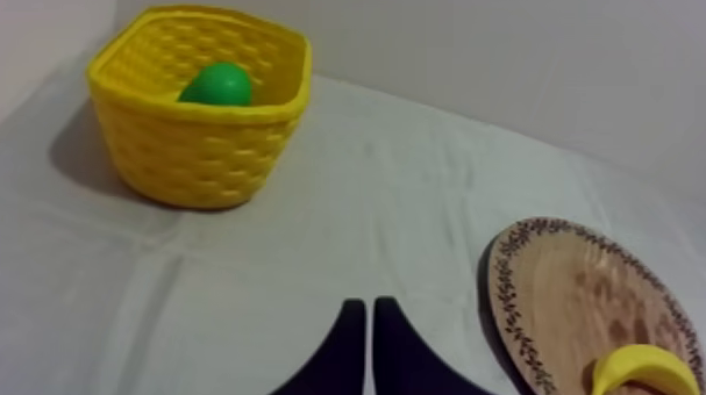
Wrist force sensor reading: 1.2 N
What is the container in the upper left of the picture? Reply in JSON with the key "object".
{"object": "yellow basket"}

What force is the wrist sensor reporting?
1.2 N

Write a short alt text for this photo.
A yellow basket holding a green object and a round wooden board with a yellow banana-like object sit on a white cloth.

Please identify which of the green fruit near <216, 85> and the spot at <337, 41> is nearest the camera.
green fruit near <216, 85>

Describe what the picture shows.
A dark two-fingered gripper points at a white-covered surface with a yellow basket containing a rounded green object on the left and a round, decorated wooden board with a curved yellow object on the right.

